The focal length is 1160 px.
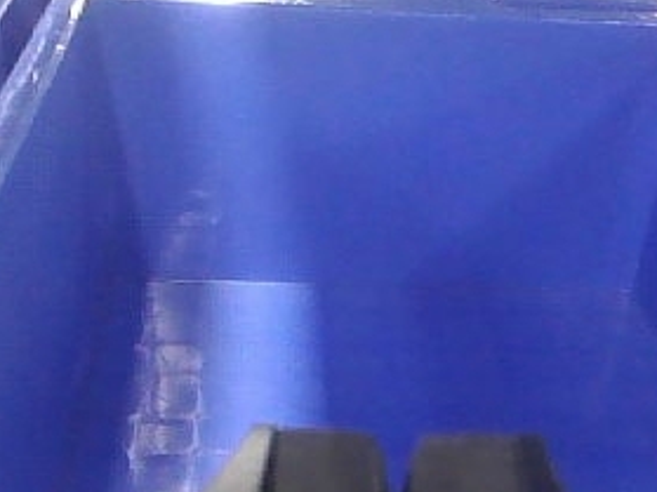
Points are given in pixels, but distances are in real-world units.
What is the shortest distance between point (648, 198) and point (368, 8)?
195 mm

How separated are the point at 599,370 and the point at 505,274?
9.2 centimetres

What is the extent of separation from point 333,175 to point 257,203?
0.046 m

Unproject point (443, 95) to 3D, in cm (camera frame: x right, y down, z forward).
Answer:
(6.3, -8.3, 63.4)

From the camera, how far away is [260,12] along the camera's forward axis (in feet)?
2.003

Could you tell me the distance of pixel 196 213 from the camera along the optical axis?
2.166ft

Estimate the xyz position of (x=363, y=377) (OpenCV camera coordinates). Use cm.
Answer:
(1.8, 6.8, 60.1)

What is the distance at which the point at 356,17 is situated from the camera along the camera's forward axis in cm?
61.2

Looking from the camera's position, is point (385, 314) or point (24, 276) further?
point (385, 314)

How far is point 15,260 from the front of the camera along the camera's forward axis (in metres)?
0.428

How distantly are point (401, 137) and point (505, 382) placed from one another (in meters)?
0.147

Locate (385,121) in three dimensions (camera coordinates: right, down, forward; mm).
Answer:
(31, -69, 639)

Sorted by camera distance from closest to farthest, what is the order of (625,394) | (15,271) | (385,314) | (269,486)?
(269,486), (15,271), (625,394), (385,314)

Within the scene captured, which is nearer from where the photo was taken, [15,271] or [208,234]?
[15,271]

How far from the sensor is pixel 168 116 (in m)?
0.633

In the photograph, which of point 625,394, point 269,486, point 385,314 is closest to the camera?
point 269,486

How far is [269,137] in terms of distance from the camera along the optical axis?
64.1cm

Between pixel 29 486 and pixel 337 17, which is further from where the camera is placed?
pixel 337 17

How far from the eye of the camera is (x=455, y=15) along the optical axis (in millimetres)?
614

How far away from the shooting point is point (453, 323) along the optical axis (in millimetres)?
650

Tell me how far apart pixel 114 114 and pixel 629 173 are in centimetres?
28.9

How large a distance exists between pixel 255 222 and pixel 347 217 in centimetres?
5.3

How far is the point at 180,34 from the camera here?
61.3 centimetres
